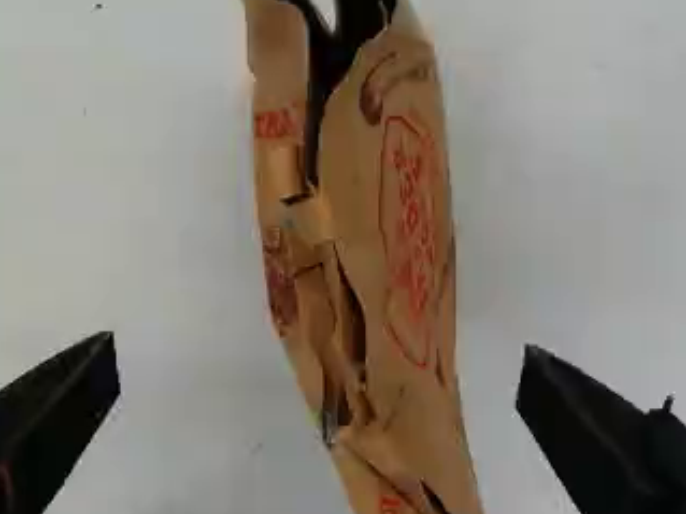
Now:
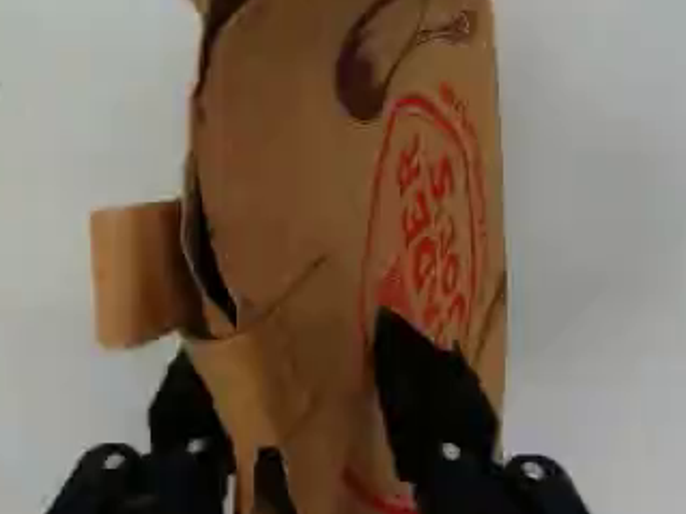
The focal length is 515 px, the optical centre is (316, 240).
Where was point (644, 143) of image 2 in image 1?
[561, 153]
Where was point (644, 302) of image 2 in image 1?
[569, 275]
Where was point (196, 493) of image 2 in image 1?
on the gripper
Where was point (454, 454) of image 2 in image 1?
on the gripper
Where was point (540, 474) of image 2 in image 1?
on the gripper
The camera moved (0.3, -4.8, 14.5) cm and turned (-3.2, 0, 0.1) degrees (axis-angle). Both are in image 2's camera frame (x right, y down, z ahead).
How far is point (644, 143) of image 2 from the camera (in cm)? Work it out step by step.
In image 1: (561, 153)
Lens distortion: small
Without the rotation = (561, 153) rotated by (3.2, 0, -0.1) degrees = (564, 123)
Shift in x = 564 - 644 = -80 px
Pixels from centre = 564 - 316 = 248 px
Depth = (focal length * move right - pixels from centre * move ahead) / shift = (515 * 0.3 - 248 * 14.5) / (-80) = (154.5 - 3596) / (-80) = -3441.5 / (-80) = 43.0 cm
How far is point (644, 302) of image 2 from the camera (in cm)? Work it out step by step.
In image 1: (569, 275)
Lens distortion: small
Without the rotation = (569, 275) rotated by (3.2, 0, -0.1) degrees = (568, 246)
Shift in x = 568 - 644 = -76 px
Pixels from centre = 568 - 316 = 252 px
Depth = (focal length * move right - pixels from centre * move ahead) / shift = (515 * 0.3 - 252 * 14.5) / (-76) = (154.5 - 3654) / (-76) = -3499.5 / (-76) = 46.0 cm
